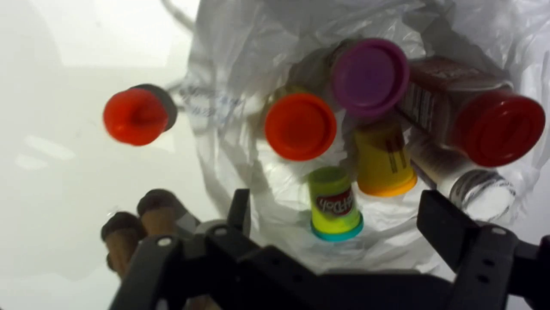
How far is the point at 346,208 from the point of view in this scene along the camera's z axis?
271 millimetres

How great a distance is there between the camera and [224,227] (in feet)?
0.383

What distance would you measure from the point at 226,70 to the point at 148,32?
2.65 inches

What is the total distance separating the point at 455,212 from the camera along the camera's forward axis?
132mm

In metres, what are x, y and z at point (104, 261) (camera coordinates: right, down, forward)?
(-0.190, 0.115, 0.349)

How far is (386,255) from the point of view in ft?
1.003

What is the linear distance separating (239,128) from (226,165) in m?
0.032

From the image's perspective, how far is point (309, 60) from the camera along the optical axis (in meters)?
0.246

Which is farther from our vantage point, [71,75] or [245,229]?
[71,75]

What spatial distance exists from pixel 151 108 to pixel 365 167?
17.3cm

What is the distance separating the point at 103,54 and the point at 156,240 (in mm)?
196

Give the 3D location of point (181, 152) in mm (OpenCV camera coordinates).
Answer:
(-87, -4, 290)

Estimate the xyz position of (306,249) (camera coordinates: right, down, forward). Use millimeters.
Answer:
(29, 86, 293)

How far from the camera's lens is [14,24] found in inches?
8.95

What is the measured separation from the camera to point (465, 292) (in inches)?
3.06

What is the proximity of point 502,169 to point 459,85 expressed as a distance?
0.120 metres

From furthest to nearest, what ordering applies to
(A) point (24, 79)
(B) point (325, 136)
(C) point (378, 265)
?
(C) point (378, 265) → (A) point (24, 79) → (B) point (325, 136)

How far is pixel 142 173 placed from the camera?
298mm

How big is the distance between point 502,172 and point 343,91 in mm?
173

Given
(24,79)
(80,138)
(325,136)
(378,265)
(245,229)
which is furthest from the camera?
(378,265)

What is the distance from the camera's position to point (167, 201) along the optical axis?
11.46 inches

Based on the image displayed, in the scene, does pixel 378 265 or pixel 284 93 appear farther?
pixel 378 265

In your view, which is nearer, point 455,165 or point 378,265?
point 455,165
